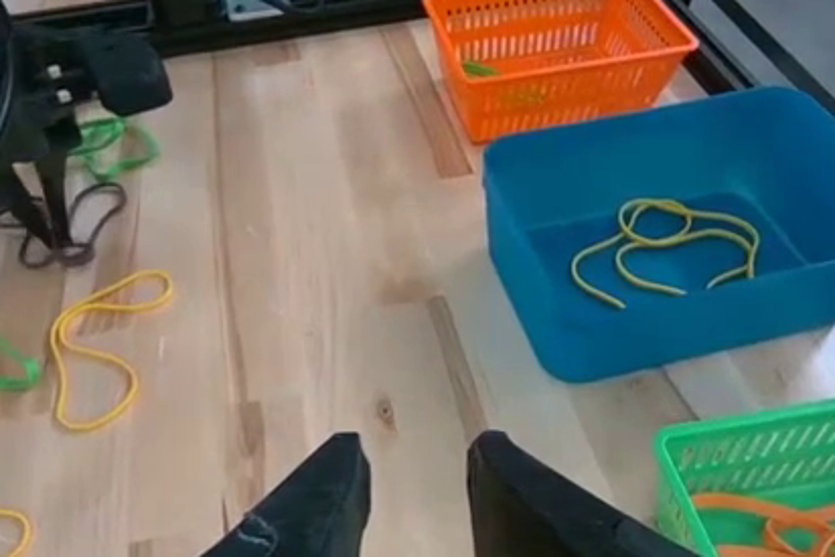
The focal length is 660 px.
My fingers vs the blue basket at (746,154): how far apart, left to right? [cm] 21.4 cm to the right.
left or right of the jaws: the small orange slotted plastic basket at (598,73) Right.
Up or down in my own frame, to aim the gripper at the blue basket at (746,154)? Up.
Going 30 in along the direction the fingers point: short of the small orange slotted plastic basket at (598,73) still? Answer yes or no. No.
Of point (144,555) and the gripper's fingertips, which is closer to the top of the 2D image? The gripper's fingertips.
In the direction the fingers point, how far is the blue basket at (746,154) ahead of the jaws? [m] 0.306 m.
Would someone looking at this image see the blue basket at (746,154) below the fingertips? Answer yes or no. No.
